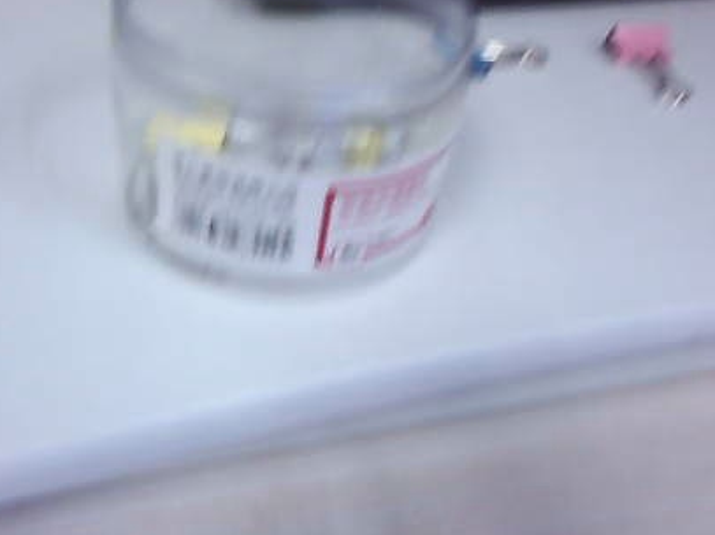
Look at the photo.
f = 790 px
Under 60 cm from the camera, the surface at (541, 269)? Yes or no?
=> yes
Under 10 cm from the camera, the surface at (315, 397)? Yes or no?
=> no
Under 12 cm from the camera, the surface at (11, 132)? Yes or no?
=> no
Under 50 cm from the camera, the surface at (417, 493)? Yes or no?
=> yes
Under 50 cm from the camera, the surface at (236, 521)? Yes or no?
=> yes
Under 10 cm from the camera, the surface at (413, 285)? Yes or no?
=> no
